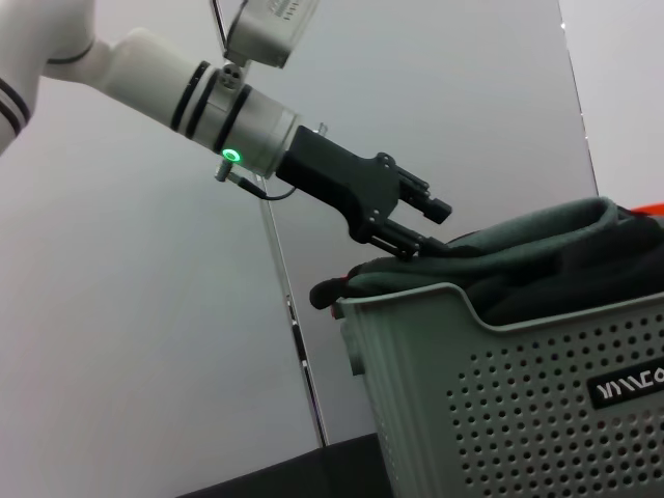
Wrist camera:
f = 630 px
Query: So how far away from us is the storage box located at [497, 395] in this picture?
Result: roughly 0.416 m
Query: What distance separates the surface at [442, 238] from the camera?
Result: roughly 0.732 m
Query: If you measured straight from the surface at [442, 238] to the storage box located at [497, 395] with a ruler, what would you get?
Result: roughly 0.336 m
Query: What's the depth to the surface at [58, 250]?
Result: roughly 0.680 m
